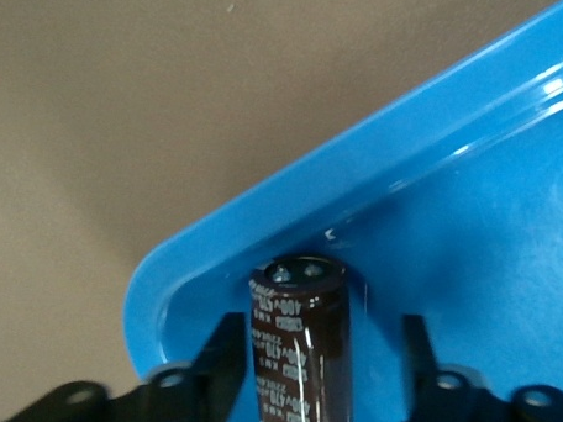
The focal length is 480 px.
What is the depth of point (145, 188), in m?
0.169
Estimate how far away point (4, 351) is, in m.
0.201
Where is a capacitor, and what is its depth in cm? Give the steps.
Pixel: (301, 355)
Endpoints: (254, 362), (351, 358)
Apparent size = √((351 - 254)² + (362 - 358)²) = 97 px
Actual size ≈ 2.8 cm
Distance from the camera = focal length × actual size / apparent size = 480 × 2.8 / 97 = 13.9 cm
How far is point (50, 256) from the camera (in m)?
0.185
